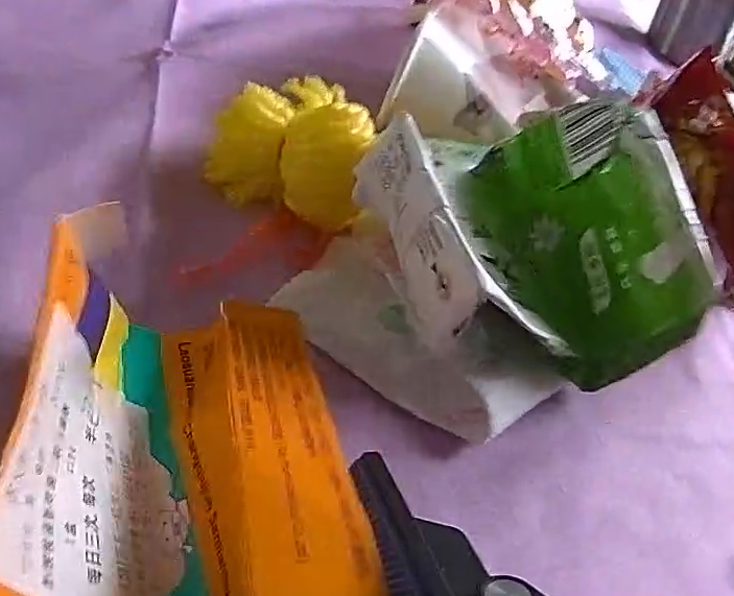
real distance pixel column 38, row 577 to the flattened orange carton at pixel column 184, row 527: 2.9cm
